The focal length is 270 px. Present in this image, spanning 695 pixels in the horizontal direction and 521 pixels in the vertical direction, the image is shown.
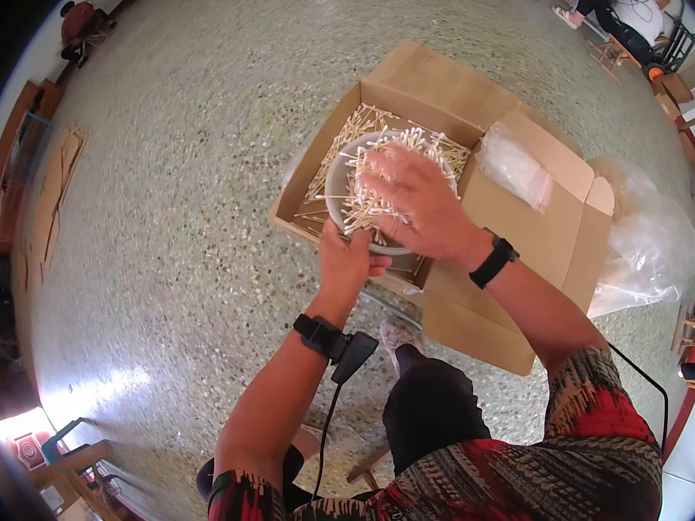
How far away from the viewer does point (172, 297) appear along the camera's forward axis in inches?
30.74

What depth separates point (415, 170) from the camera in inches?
11.72

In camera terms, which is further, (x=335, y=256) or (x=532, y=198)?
(x=532, y=198)

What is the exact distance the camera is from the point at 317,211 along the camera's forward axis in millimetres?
498

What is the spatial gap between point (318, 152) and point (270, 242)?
0.373m

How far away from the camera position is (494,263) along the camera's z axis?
285mm

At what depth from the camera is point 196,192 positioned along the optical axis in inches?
31.59

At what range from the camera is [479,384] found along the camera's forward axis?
2.303ft

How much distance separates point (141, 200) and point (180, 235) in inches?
11.81

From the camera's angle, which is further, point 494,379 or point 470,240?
point 494,379

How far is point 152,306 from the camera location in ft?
2.568

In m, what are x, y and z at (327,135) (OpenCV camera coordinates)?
(-0.042, -0.239, 0.473)

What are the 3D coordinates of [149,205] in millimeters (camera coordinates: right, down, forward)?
(-781, -211, 814)

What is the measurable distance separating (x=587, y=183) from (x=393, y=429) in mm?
579

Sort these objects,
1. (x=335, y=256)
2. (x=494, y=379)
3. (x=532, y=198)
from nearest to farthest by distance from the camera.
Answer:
(x=335, y=256), (x=532, y=198), (x=494, y=379)

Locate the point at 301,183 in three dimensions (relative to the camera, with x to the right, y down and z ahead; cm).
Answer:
(-8.6, -14.1, 47.4)

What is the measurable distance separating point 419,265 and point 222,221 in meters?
0.629

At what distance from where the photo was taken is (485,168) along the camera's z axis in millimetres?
387

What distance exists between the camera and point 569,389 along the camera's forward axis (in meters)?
0.179

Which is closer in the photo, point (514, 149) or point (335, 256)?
point (335, 256)

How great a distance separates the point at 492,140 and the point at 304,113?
2.115 ft

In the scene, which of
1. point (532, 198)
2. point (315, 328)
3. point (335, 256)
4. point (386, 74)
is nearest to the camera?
point (315, 328)

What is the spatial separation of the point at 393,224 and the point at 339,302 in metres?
0.110
